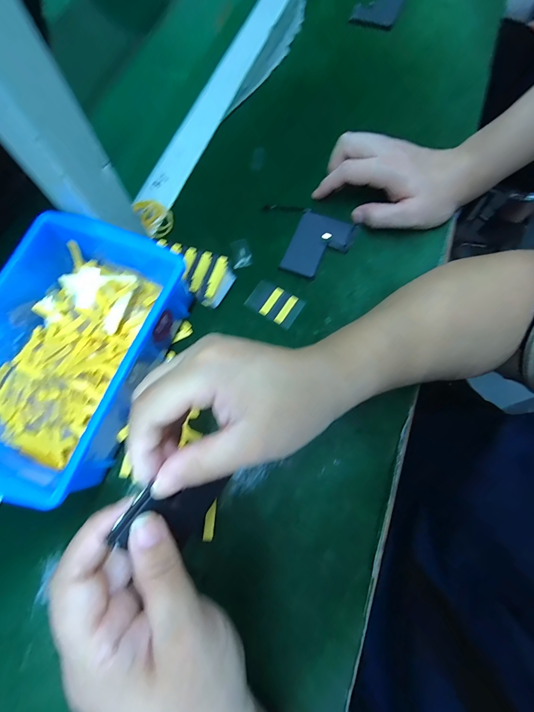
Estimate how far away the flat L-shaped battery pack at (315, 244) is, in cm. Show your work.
Opposite edges: (330, 217), (303, 276)
True size ≈ 6.7 cm
Apparent size = √((330 - 303)² + (276 - 217)²) = 65 px
Focal length ≈ 310 px
Depth = focal length × true size / apparent size = 310 × 6.7 / 65 = 32.0 cm
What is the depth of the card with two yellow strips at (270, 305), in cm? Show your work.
Opposite edges: (252, 291), (297, 317)
True size ≈ 5.0 cm
Apparent size = √((297 - 252)² + (317 - 291)²) = 52 px
Depth = focal length × true size / apparent size = 310 × 5.0 / 52 = 29.8 cm
